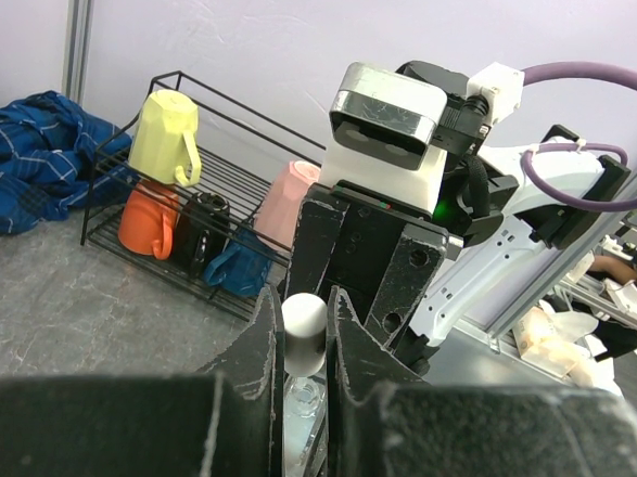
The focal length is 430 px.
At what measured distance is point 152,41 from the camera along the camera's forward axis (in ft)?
2.620

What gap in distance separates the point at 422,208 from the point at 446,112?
0.051 m

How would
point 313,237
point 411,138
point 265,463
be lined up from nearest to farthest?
point 265,463, point 411,138, point 313,237

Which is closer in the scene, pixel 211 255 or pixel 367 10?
pixel 211 255

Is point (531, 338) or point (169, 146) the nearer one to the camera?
point (169, 146)

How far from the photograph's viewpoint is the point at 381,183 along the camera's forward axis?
206 millimetres

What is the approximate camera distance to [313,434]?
17.3 centimetres

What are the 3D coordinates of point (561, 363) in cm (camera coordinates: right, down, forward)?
(50.7, 26.1, 88.0)

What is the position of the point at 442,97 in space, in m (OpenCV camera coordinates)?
(0.047, -0.054, 0.164)

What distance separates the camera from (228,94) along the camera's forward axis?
0.815 meters

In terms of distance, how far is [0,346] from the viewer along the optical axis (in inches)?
18.71

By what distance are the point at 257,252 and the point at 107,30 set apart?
558 mm

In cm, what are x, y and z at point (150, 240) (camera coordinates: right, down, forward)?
(-25.3, 0.2, 63.6)

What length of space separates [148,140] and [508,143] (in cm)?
58.9

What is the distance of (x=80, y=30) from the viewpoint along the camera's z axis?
80.1 cm

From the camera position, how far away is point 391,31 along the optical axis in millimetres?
708

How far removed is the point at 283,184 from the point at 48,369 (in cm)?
35.3

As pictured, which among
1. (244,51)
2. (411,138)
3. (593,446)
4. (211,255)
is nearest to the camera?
(593,446)

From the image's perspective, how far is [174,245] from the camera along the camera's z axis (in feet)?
2.127

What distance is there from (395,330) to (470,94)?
10.8 cm

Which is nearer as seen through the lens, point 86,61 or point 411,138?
point 411,138

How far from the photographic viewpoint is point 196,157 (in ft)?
1.892

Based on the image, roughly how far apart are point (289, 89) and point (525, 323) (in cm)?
69.2
